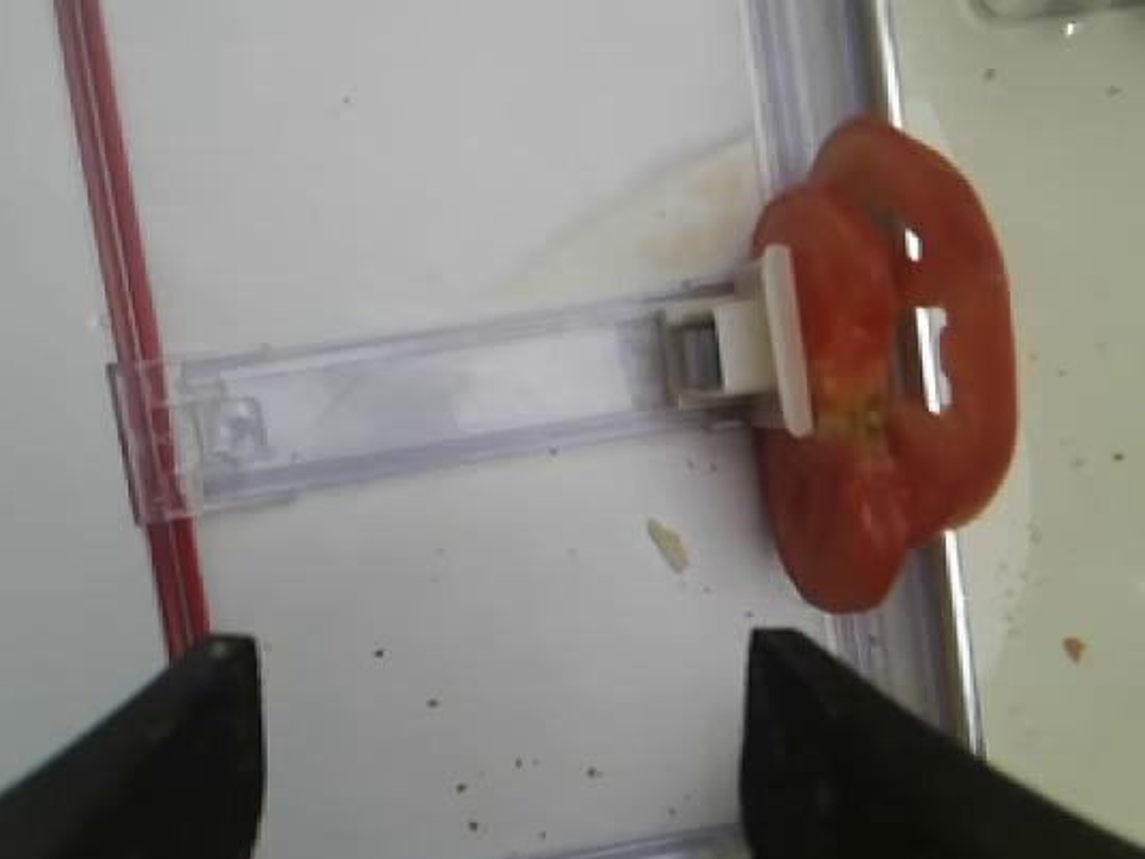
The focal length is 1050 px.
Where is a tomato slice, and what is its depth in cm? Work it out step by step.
Location: (891, 472)
Edge pixels: (880, 122), (890, 583)
Size in the image = sqrt((890 - 880)^2 + (583 - 122)^2) = 461 px
True size: about 9.6 cm
Distance from the camera = focal length * true size / size in the image = 1050 * 9.6 / 461 = 21.9 cm
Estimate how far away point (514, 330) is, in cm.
26.2
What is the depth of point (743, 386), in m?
0.22
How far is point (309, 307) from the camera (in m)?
0.26
